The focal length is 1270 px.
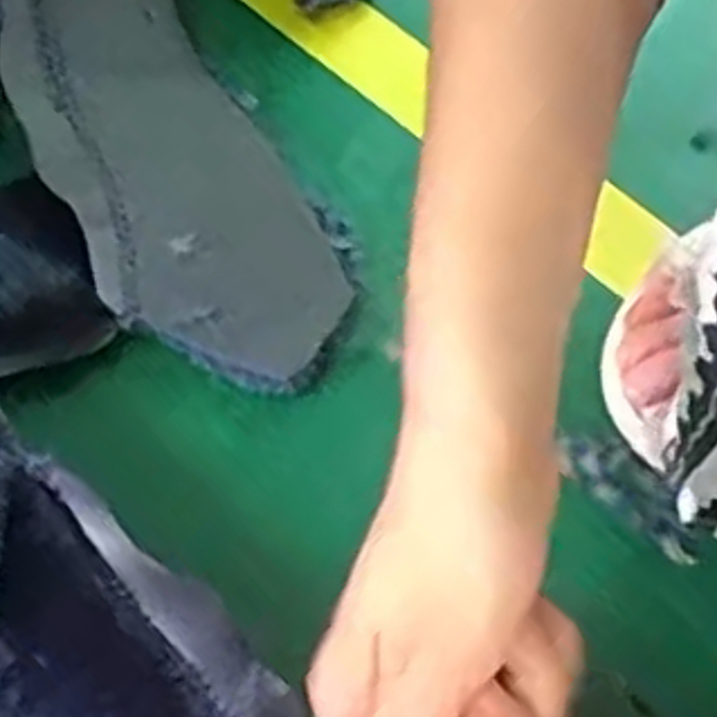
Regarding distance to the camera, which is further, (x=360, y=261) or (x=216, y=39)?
(x=216, y=39)

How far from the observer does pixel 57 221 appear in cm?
54.6

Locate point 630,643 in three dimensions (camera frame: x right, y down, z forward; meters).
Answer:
(0.100, 0.105, 0.503)

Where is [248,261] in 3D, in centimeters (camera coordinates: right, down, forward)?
(-4.7, -4.2, 54.2)

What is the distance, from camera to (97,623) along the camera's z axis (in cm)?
45.3

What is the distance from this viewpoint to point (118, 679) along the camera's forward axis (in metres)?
0.442

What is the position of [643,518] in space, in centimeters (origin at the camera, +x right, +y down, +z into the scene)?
(11.1, 6.1, 52.0)

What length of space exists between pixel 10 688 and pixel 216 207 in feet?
0.716

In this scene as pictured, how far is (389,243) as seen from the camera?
1.861 feet

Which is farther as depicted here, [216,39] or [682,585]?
[216,39]

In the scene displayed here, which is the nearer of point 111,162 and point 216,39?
point 111,162

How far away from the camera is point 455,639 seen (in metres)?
0.327

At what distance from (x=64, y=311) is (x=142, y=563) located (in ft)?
0.398

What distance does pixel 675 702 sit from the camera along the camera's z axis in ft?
1.608

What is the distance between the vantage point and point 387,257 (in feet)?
1.840

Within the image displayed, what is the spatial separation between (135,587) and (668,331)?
23.6cm

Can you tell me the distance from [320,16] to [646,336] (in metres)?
0.237

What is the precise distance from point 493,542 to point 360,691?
5.1 cm

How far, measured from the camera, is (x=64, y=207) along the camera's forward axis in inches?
21.65

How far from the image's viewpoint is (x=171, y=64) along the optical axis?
0.602m

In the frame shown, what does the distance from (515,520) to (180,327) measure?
230 mm
